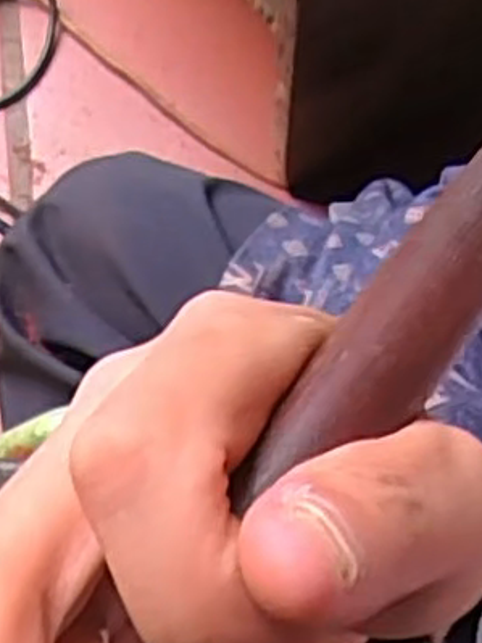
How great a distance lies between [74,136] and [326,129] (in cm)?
21.0

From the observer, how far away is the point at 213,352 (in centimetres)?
15.1

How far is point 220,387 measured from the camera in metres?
0.145

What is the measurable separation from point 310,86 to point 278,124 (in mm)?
40

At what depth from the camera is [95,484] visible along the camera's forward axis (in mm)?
135

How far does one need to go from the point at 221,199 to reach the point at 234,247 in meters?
0.034

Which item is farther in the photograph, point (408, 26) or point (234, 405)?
point (408, 26)

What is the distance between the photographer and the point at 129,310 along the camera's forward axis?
1.829 ft

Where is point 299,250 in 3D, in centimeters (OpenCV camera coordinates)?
(3.1, -3.9, 55.6)

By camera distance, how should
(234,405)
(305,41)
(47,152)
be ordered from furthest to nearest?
(47,152)
(305,41)
(234,405)

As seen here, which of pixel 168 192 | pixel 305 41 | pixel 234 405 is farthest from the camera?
pixel 305 41

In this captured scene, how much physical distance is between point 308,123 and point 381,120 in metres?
0.084

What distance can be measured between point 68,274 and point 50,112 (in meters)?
0.316

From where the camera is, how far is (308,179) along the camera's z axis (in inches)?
33.20

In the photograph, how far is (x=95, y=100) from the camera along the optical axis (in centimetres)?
84.1

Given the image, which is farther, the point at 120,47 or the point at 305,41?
the point at 120,47

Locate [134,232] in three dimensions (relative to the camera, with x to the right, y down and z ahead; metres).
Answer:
(-0.057, -0.048, 0.552)

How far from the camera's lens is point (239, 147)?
0.826 meters

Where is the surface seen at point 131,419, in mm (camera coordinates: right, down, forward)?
(-14, 12, 135)

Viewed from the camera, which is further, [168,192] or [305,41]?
[305,41]

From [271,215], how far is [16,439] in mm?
179

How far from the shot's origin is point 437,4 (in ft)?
2.181

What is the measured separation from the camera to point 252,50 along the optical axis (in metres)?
0.844
